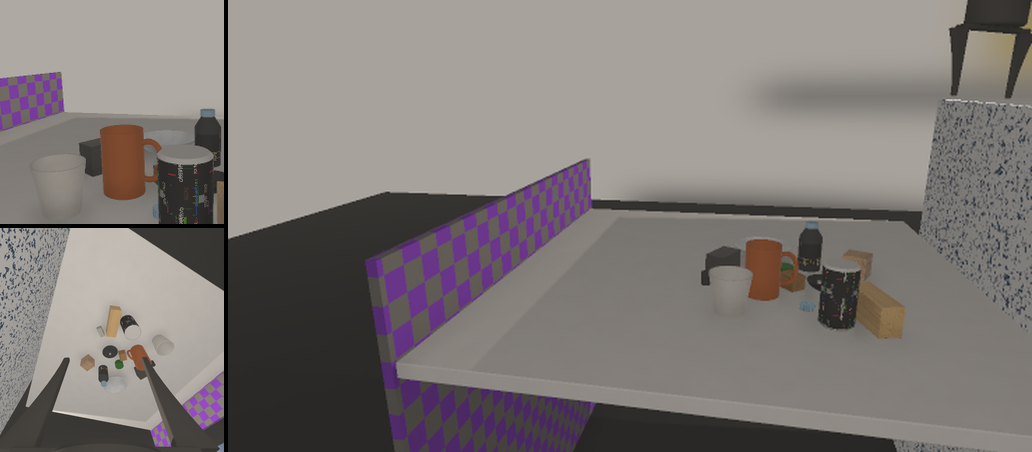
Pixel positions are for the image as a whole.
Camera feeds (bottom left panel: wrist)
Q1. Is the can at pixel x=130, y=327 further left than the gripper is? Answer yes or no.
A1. No.

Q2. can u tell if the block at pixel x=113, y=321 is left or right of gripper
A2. Right.

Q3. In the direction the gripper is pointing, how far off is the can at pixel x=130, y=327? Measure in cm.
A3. Around 30.1 cm.

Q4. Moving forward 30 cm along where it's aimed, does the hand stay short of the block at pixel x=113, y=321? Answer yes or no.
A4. Yes.

